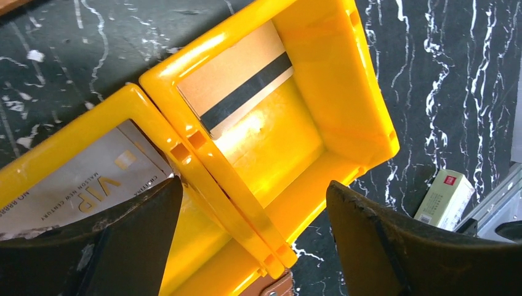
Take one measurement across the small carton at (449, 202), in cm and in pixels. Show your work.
Real size ≈ 5.7 cm
Edges: (428, 191), (463, 210)
Size in pixels = √((463 - 428)² + (210 - 191)²) = 40 px
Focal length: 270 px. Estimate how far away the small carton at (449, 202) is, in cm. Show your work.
Distance = focal length × real size / size in pixels = 270 × 5.7 / 40 = 38.5 cm
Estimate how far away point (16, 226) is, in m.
0.149
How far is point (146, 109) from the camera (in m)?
0.116
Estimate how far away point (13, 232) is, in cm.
14.9
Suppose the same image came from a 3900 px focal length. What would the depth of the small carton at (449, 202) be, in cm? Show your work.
Distance = focal length × real size / size in pixels = 3900 × 5.7 / 40 = 555.8 cm
